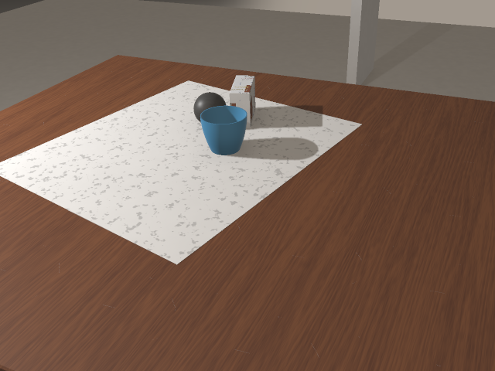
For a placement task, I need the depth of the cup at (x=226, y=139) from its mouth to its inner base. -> 5 centimeters
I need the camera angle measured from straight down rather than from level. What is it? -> 59°
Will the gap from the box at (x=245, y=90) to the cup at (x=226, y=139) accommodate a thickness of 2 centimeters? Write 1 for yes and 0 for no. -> 1
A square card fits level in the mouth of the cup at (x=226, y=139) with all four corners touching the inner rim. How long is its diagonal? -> 7 centimeters
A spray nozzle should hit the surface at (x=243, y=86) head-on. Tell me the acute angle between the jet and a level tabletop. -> 90°
